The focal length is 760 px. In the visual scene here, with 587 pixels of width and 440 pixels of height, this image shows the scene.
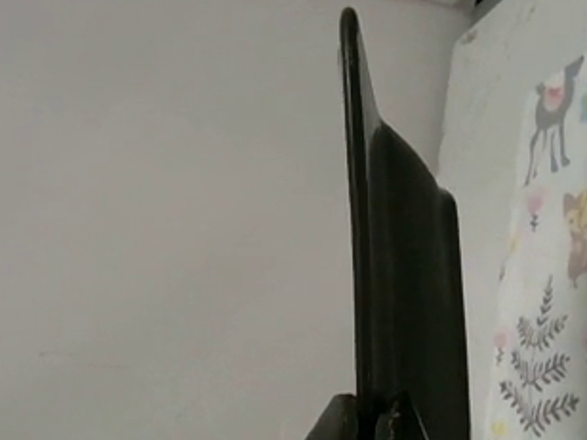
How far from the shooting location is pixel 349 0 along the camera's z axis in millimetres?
757

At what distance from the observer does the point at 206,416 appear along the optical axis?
2.430 ft

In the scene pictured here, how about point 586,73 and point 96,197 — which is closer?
point 586,73

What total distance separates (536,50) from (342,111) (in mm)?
260

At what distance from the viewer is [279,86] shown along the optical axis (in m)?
0.754

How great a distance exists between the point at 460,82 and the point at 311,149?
0.513 ft

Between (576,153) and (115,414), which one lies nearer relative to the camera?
(576,153)

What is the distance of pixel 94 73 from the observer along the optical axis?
0.743 m

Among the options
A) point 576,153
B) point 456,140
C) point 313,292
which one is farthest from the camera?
point 313,292

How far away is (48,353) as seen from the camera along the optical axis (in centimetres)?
73.3

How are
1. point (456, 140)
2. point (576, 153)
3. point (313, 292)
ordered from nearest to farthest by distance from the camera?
point (576, 153) < point (456, 140) < point (313, 292)

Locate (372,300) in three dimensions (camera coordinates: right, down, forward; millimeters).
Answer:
(14, 14, 134)

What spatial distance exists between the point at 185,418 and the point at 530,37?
18.50 inches

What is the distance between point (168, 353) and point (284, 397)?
0.120 m

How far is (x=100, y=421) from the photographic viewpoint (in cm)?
73.4

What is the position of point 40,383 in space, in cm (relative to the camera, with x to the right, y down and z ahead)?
(-23.5, 15.5, 73.2)

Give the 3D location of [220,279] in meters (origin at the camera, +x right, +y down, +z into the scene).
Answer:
(-0.069, 0.058, 0.745)

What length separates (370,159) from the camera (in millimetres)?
140

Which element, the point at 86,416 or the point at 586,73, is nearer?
the point at 586,73

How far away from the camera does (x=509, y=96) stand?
1.859ft

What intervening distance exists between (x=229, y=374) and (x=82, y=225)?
0.195m

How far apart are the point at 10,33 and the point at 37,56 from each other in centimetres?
2.9

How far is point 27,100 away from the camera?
73.8 centimetres
